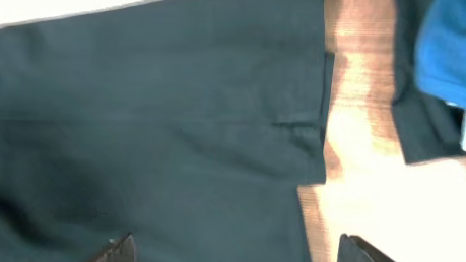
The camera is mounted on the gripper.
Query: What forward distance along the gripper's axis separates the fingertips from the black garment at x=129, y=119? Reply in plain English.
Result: Depth-wise, along the approach, the black garment at x=129, y=119 lies in front of the fingers by 23.3 cm.
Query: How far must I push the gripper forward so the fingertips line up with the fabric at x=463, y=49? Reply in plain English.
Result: The along-axis distance from the fingertips to the fabric at x=463, y=49 works out to 12.4 cm.
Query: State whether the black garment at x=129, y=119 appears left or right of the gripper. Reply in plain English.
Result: The black garment at x=129, y=119 lies to the gripper's left.
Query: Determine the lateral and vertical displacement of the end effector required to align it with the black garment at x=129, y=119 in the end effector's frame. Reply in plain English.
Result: To center the black garment at x=129, y=119 on the tool axis, the gripper moves 11.8 cm left and 5.8 cm down.
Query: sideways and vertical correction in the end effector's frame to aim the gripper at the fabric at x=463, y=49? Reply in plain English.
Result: Aligning the claw with the fabric at x=463, y=49 in the gripper frame takes 12.9 cm right and 3.3 cm up.
